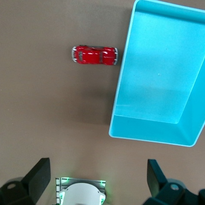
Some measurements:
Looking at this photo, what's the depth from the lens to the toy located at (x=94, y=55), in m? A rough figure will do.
0.41 m
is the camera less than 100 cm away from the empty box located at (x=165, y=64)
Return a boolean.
true
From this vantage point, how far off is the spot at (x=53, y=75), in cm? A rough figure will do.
47 cm
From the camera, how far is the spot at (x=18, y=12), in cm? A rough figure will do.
40 cm
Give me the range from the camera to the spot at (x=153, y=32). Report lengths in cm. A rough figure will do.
41 cm
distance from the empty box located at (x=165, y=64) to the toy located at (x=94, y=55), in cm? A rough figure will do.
20 cm
